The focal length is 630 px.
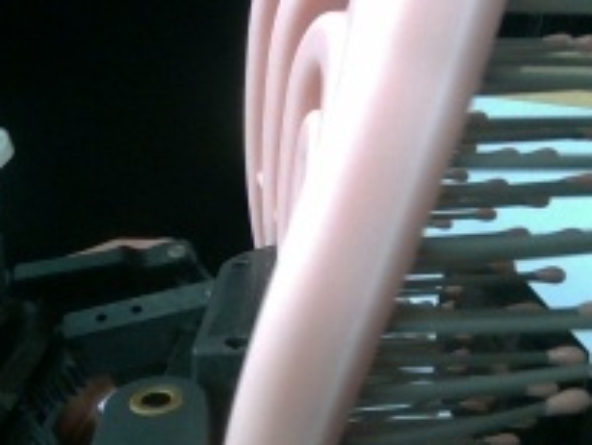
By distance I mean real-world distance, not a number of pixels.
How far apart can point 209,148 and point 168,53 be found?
0.612ft

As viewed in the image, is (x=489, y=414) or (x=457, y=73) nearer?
(x=457, y=73)

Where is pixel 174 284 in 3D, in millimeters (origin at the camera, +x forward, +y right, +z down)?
(194, -37, 19)

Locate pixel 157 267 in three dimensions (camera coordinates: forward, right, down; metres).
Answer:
(0.191, -0.042, 0.014)

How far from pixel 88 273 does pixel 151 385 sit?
0.12 metres

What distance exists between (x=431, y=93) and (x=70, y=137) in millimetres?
1142

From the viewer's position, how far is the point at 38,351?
17.4cm

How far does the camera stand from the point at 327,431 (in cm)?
5.6

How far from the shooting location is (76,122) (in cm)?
110.7

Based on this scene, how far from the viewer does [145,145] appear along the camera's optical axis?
3.827 ft

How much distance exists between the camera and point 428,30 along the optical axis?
4.8 centimetres

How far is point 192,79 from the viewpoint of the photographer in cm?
117.0

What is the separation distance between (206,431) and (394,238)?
32mm

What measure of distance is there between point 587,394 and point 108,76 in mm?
1127

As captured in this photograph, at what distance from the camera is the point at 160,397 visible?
74 millimetres

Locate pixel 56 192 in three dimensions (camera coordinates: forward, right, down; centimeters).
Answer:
(112.4, -42.6, -5.3)

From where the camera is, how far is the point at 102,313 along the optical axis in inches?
7.13

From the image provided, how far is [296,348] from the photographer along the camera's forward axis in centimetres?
5.4

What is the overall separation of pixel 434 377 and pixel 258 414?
0.02 meters

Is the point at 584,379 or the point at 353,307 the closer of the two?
the point at 353,307

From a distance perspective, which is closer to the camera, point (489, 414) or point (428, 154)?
point (428, 154)
